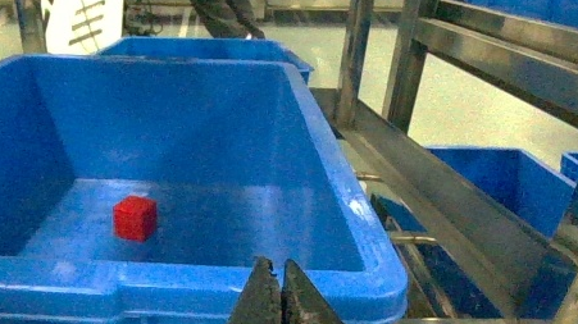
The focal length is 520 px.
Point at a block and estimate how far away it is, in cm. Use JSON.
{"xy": [135, 215], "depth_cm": 54.4}
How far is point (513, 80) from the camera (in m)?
0.665
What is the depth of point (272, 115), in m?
0.664
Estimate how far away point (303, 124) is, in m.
0.431
